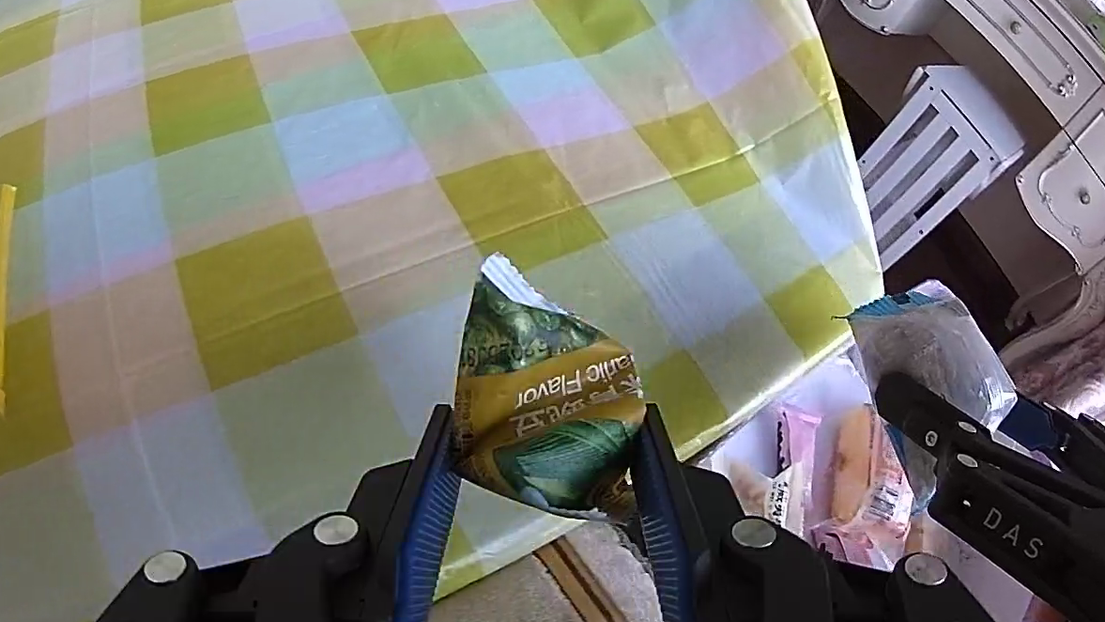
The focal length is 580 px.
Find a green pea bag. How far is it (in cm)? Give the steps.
Location: (545, 398)
Endpoints: (458, 369), (642, 410)
Size in the image = sqrt((642 - 458)**2 + (410 - 369)**2) = 189 px
Actual size ~ 3.7 cm
Depth = focal length * actual size / size in the image = 580 * 3.7 / 189 = 11.4 cm
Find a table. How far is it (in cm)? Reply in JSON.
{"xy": [358, 32], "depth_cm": 27.4}
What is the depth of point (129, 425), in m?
0.148
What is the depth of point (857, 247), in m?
0.294
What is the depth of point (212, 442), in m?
0.156
